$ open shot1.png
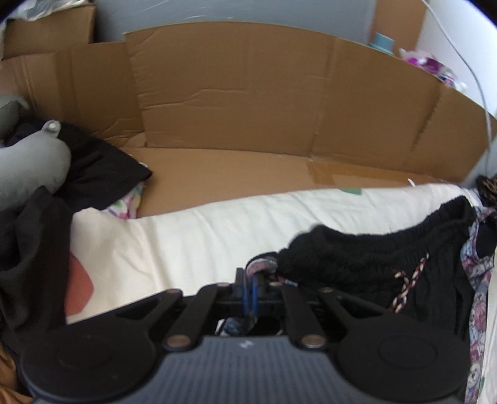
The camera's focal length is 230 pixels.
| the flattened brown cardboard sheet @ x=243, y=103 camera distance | 13 in |
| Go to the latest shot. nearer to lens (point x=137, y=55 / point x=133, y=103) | Point x=137, y=55 |
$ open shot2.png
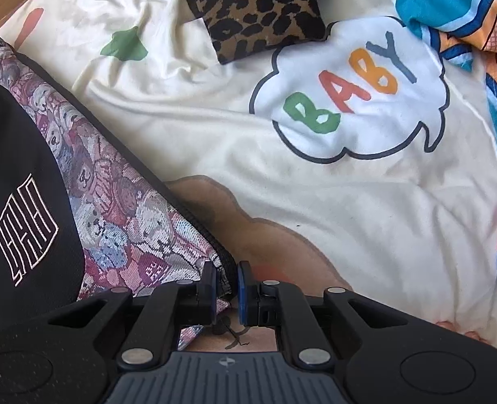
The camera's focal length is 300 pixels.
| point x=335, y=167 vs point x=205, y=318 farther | Point x=335, y=167 |
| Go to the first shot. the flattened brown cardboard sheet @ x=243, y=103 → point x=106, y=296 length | 12 in |
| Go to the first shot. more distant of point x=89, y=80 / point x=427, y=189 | Point x=427, y=189 |
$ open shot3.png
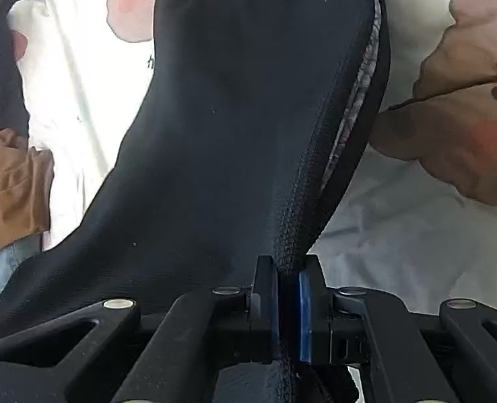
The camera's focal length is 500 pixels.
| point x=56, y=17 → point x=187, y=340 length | 32 in |
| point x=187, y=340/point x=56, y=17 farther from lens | Point x=56, y=17 |
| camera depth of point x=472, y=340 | 3 in |
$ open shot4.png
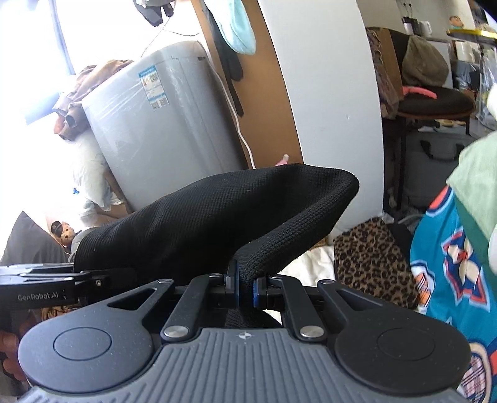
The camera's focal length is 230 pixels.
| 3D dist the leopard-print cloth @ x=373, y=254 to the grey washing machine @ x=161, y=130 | 30 in |
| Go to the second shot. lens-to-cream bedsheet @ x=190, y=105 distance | 9 in |
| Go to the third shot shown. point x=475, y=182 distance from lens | 13 in |
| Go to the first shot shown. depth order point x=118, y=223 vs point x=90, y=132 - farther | Point x=90, y=132 |
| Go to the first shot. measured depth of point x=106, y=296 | 7 in |
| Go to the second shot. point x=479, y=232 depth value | 7 in |
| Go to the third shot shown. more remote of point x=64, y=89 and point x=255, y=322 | Point x=64, y=89 |
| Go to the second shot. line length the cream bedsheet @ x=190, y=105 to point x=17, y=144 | 7 in |
